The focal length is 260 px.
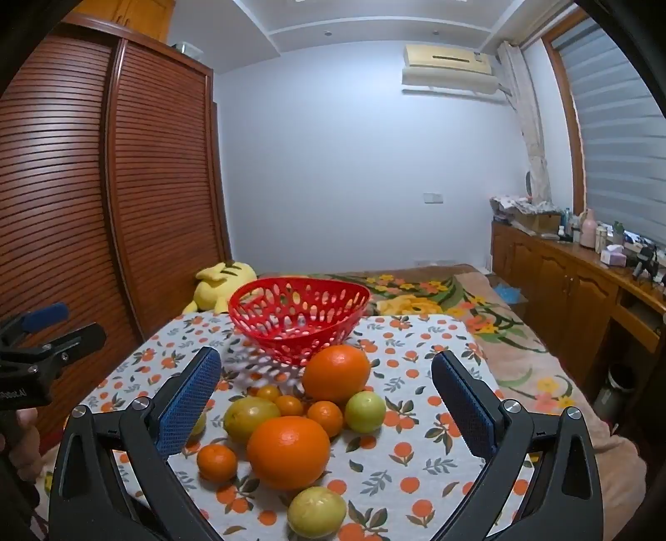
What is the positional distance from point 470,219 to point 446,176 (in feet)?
1.506

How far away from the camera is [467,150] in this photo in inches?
73.00

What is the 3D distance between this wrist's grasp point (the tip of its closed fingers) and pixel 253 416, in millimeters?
185

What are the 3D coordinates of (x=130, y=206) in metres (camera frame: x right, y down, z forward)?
(-0.756, -0.268, 0.755)

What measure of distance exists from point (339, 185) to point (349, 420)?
2.131m

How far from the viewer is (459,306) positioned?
1106 millimetres

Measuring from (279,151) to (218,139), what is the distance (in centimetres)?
68.5

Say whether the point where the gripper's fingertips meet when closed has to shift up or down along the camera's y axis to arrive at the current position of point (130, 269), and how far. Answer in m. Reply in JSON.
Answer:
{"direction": "up", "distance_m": 0.062}

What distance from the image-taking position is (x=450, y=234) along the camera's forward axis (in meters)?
2.141

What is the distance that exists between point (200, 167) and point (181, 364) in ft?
3.832

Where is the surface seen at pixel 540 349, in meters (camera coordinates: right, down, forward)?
(0.803, 0.278, 0.681)

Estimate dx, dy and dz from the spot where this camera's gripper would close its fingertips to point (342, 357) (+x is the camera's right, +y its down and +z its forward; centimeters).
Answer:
(1.9, 6.6, 18.1)

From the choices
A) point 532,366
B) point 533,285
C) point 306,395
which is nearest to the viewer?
point 306,395

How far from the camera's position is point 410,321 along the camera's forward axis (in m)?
0.520

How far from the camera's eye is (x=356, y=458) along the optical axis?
23.6 centimetres

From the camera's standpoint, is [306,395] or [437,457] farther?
[306,395]

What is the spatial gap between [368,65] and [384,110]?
503mm

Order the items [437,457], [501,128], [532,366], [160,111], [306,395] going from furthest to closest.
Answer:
[501,128], [160,111], [532,366], [306,395], [437,457]

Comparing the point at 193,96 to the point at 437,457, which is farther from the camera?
the point at 193,96

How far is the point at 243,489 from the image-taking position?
0.194 meters

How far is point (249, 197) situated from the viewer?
231.6 cm

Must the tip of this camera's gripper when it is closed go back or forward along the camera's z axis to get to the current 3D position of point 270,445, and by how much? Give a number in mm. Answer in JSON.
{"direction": "forward", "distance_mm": 58}

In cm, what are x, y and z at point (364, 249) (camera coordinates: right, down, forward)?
(34.5, -23.7, 232.6)

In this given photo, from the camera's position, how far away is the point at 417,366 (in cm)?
38.0

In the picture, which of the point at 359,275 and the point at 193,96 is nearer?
the point at 193,96

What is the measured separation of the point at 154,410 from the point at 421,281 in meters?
1.495

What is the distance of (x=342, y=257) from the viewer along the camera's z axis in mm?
2379
